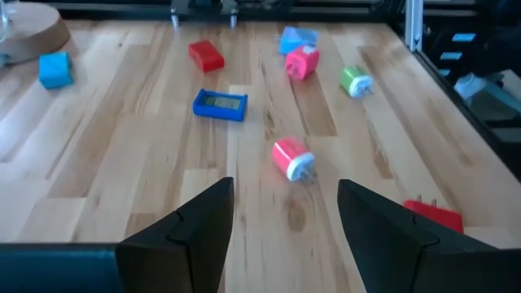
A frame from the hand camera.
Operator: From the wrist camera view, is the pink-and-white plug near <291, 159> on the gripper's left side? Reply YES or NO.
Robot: NO.
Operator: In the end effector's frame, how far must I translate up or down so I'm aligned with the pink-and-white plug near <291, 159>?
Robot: Down 4.2 centimeters.
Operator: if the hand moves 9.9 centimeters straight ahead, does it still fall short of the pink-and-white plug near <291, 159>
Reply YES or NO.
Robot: YES.
